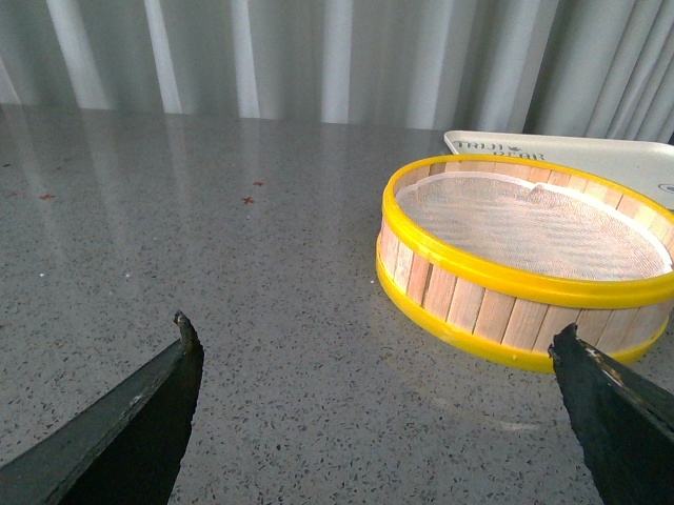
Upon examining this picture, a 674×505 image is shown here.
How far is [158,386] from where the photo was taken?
7.8cm

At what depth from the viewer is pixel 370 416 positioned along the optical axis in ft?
0.745

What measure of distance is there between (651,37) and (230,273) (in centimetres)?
73.6

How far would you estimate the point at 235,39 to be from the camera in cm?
68.0

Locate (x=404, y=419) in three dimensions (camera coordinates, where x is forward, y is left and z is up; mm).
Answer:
(226, -37, -87)

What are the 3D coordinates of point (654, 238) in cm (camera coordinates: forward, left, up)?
(32.7, -25.0, 1.6)

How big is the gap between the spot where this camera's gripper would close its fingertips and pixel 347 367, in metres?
0.161

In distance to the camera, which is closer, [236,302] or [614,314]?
[614,314]

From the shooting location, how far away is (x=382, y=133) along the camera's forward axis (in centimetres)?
73.2

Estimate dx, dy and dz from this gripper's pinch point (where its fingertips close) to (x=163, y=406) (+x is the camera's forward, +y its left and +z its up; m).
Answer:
(-0.022, 0.042, -0.007)

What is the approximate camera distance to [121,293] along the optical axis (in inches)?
12.22

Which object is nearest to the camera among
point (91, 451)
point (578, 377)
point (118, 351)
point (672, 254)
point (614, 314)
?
point (91, 451)

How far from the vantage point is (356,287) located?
0.328 meters

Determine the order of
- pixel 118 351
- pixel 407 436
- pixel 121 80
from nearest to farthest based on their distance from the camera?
pixel 407 436 → pixel 118 351 → pixel 121 80

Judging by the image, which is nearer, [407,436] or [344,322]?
[407,436]

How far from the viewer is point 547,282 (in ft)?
0.760

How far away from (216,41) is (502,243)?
0.608 m

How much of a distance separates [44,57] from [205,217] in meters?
0.587

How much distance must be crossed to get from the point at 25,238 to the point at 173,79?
44.5cm

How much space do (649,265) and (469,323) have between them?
0.530 ft

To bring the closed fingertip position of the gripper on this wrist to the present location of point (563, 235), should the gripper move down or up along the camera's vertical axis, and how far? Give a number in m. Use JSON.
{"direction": "up", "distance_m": 0.042}

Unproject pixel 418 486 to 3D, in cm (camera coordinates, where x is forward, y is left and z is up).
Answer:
(19.4, -3.8, -10.6)

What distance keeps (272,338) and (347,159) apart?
0.378 metres

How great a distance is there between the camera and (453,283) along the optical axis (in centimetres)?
25.9

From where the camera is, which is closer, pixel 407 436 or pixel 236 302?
pixel 407 436

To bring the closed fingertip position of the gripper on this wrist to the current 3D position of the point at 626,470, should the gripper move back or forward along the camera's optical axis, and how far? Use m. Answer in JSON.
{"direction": "back", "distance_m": 0.023}

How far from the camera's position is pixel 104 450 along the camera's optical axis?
64 mm
